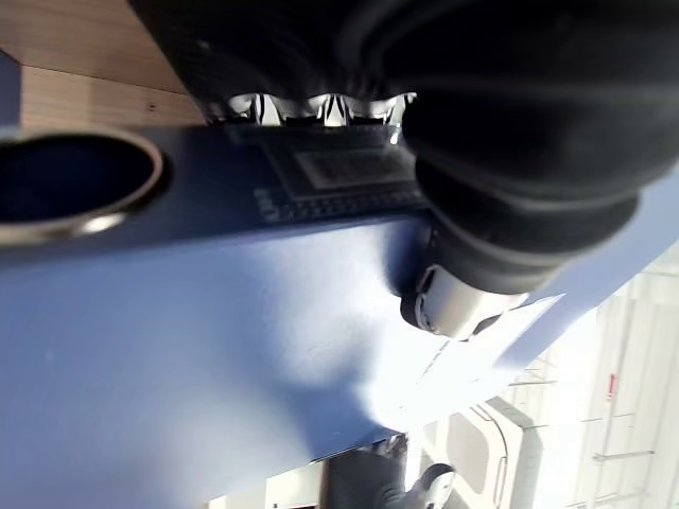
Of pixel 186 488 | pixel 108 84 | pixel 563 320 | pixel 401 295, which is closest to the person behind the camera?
pixel 401 295

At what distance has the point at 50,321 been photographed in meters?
0.062

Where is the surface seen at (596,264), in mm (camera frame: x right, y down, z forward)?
(106, 0, 137)

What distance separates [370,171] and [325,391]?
96 mm

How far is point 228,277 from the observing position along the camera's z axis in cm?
6.7

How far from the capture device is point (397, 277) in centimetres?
8.9

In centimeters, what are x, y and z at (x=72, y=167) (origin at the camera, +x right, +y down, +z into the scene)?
(-5.3, -1.9, 6.2)

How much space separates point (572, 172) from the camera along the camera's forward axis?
4.5 cm

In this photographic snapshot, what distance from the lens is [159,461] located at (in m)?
0.125

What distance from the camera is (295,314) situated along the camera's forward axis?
8.5 cm

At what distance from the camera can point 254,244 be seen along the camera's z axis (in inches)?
2.49

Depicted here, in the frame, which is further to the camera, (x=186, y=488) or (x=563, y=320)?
(x=563, y=320)

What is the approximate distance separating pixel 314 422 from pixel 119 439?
0.087 m

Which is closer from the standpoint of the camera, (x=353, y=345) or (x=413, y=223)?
(x=413, y=223)

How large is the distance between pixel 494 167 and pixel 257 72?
0.052 m

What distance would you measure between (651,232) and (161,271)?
0.174 metres

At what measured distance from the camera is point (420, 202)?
0.247 feet

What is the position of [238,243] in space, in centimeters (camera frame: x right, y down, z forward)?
(-2.1, -0.4, 6.2)

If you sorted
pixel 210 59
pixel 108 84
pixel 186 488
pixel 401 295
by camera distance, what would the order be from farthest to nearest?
1. pixel 108 84
2. pixel 186 488
3. pixel 401 295
4. pixel 210 59

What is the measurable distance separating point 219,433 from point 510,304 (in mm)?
116

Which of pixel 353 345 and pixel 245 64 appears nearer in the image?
pixel 245 64

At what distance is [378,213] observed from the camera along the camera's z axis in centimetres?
7.1

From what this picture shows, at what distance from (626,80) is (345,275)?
0.196 feet
